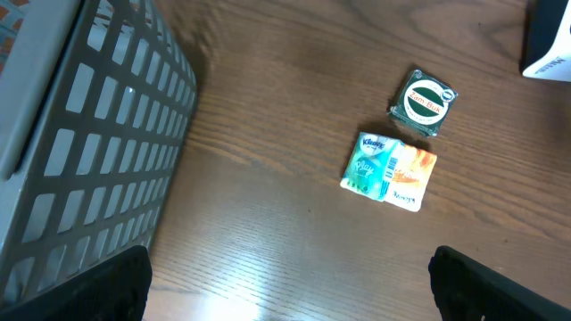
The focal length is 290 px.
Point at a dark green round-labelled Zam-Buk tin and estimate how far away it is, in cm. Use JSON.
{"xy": [426, 97], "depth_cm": 36.0}
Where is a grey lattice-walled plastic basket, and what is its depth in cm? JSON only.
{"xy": [98, 83], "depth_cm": 16.9}
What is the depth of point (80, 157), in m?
0.173
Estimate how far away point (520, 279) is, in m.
0.371
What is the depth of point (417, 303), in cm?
37.3
